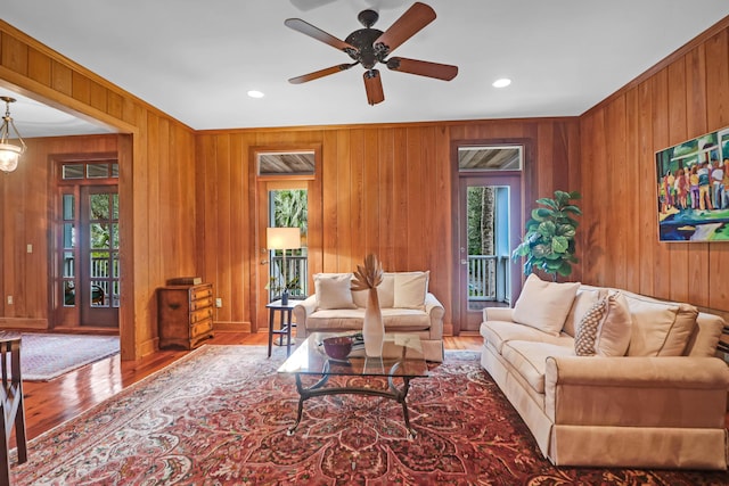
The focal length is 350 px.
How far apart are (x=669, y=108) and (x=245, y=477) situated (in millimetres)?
4213

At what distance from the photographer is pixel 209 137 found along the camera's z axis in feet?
16.2

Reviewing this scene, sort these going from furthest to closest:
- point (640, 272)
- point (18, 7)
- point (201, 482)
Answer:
point (640, 272), point (18, 7), point (201, 482)

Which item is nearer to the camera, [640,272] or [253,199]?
[640,272]

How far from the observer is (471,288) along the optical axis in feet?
17.1

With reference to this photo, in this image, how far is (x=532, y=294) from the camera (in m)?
3.14

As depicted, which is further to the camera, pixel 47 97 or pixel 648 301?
pixel 47 97

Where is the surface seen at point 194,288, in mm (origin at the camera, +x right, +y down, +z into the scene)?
(-2029, 543, 4180)

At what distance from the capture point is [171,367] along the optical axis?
3461mm

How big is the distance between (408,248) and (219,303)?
273cm

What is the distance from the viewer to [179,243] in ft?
15.0

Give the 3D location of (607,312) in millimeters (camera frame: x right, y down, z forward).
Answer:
(1435, 410, 2070)

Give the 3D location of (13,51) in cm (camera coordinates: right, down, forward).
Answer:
(-258, -141, 258)

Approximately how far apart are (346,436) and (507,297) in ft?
12.3

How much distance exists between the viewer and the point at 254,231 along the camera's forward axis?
4.83 m

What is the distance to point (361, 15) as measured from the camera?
2.34 metres

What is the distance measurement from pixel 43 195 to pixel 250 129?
10.7ft

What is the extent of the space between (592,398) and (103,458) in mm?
2736

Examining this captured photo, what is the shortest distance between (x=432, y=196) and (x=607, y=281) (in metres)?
2.23

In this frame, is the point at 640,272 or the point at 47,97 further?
the point at 640,272

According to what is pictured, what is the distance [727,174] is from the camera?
247 cm

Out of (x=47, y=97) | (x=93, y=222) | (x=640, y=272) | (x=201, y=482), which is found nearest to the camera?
(x=201, y=482)

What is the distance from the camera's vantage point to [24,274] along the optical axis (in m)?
5.20
